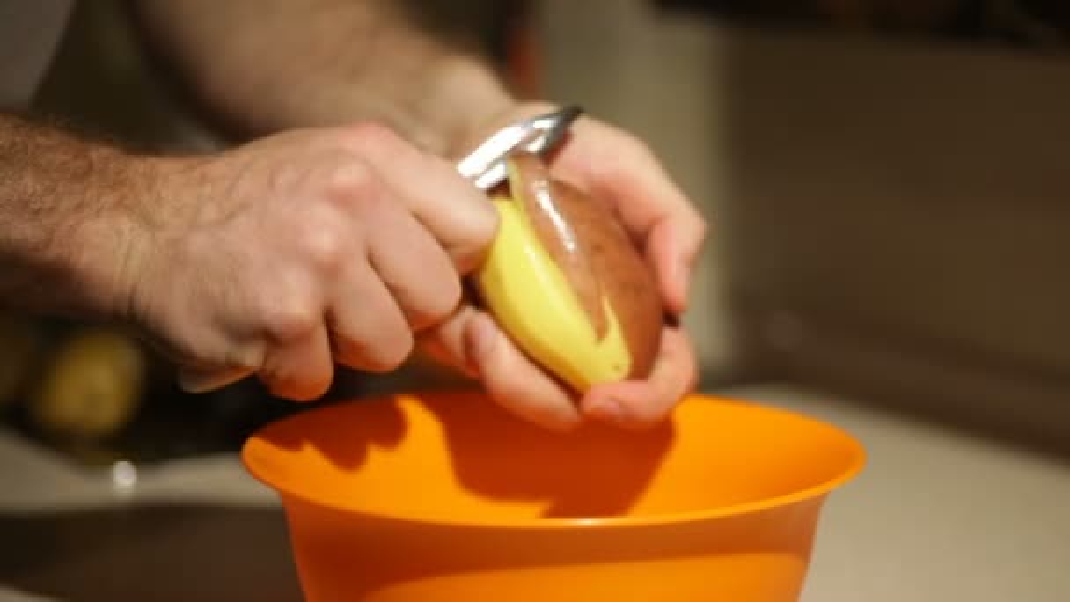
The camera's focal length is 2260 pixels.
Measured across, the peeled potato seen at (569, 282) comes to six centimetres.
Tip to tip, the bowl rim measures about twenty-one centimetres.
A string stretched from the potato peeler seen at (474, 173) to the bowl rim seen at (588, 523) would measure eighteen centimetres.
